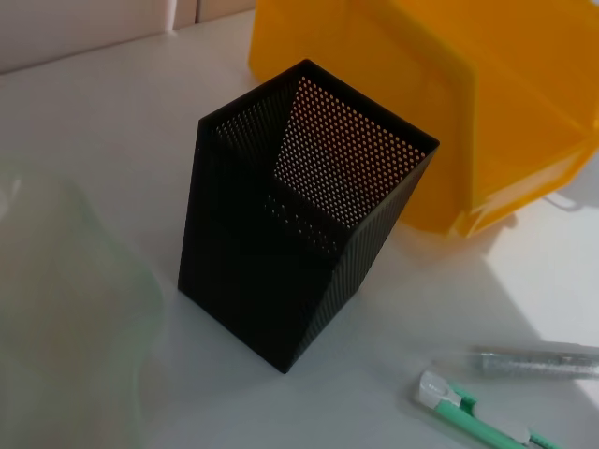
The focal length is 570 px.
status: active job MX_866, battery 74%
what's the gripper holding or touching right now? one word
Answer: Nothing
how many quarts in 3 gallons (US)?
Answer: 12 quarts
Guess how far the spot at pixel (432, 289) is from the lens. Give it in cm. Digits only.
Answer: 32.7
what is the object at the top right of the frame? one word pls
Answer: Bin
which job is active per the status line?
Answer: MX_866
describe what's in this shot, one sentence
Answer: A black mesh pen holder stands on a white surface in front of a yellow-orange plastic bin, with a green item and a silvery stick at the lower right and a pale translucent shape at the left edge.
